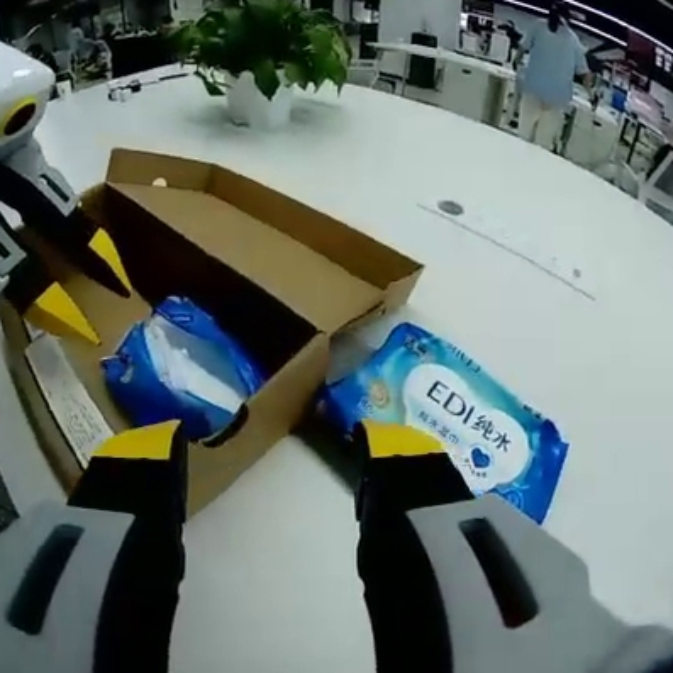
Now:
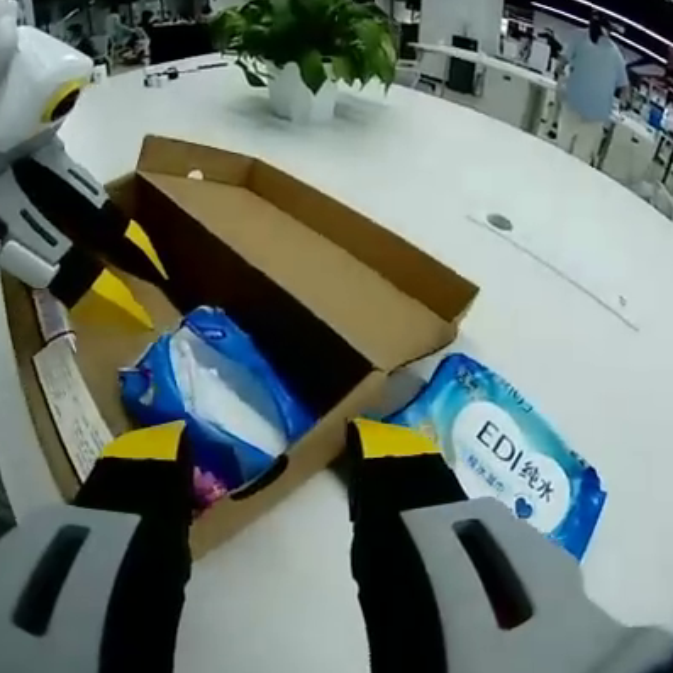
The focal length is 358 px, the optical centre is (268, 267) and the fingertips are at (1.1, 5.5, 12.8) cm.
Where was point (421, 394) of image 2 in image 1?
[371, 359]
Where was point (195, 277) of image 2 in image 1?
[164, 271]
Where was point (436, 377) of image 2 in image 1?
[386, 345]
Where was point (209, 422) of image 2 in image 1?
[182, 391]
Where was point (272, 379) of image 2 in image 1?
[233, 351]
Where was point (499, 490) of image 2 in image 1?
[454, 442]
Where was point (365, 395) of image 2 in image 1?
[312, 355]
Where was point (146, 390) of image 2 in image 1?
[126, 371]
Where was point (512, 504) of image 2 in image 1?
[468, 454]
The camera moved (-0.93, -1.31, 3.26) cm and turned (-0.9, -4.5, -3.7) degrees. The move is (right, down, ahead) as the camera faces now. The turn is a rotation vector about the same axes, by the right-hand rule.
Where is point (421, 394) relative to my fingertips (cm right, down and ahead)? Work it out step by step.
Match in image 1: (371, 359)
Lens distortion: too large to triangulate
Depth by eye ≈ 19.3 cm
Right of the camera ≈ 9.3 cm
Down from the camera ≈ 7.7 cm
From the fingertips = (right, down, depth) − fingertips = (9.3, 7.7, 19.3) − (1.1, 5.5, 12.8) = (8.2, 2.2, 6.5) cm
Between the fingers? no
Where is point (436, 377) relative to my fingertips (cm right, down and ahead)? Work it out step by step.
Match in image 1: (386, 345)
Lens distortion: too large to triangulate
Depth by eye ≈ 20.4 cm
Right of the camera ≈ 10.8 cm
Down from the camera ≈ 7.0 cm
From the fingertips = (right, down, depth) − fingertips = (10.8, 7.0, 20.4) − (1.1, 5.5, 12.8) = (9.7, 1.5, 7.6) cm
Between the fingers? no
